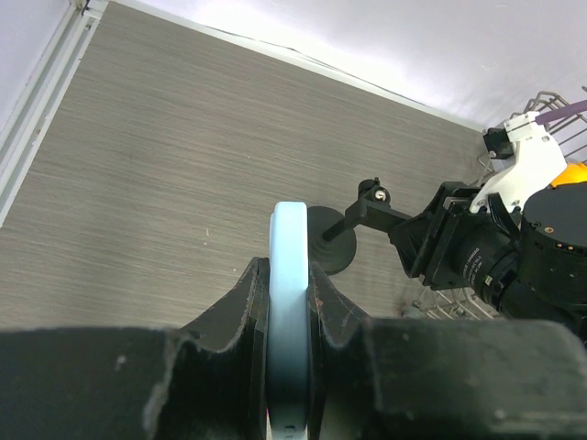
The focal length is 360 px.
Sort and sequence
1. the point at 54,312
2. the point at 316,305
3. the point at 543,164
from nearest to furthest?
the point at 316,305 → the point at 543,164 → the point at 54,312

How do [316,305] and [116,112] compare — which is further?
[116,112]

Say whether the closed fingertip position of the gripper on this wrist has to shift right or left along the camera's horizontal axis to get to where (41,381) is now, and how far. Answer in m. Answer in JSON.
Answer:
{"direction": "left", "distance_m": 0.018}

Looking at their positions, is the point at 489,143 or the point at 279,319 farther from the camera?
the point at 489,143

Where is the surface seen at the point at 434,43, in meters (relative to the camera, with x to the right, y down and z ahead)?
(0.263, -0.335, 0.670)

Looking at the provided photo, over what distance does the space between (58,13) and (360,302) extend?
0.67 meters

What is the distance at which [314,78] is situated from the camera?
0.69 meters

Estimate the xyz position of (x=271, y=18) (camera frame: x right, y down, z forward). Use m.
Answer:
(-0.043, -0.377, 0.663)

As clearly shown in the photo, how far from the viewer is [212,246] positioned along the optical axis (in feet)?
1.68

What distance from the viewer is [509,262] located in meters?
0.27

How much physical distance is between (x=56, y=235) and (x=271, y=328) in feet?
1.50

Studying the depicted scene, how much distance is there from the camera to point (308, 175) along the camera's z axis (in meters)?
0.61

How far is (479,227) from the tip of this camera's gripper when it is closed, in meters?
0.22

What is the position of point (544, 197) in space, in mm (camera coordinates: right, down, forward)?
(150, -15, 214)

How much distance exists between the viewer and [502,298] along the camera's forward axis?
0.26 m

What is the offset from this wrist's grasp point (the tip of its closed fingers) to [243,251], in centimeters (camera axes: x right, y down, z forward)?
(-7.0, 2.5, 37.5)

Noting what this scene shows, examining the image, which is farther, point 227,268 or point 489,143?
point 227,268

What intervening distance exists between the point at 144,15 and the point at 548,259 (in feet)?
2.26

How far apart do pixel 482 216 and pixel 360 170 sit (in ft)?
1.20

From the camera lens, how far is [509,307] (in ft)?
0.84

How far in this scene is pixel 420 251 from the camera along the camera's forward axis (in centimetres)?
34.1

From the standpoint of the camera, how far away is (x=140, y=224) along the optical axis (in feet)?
1.61

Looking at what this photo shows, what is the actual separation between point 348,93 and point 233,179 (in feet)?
1.02

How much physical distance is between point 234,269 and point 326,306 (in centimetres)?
43.0

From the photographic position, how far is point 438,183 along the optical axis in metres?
0.70

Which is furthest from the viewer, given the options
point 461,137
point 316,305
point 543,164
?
point 461,137

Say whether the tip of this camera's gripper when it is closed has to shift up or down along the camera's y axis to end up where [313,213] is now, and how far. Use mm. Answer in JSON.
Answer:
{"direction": "up", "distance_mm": 32}
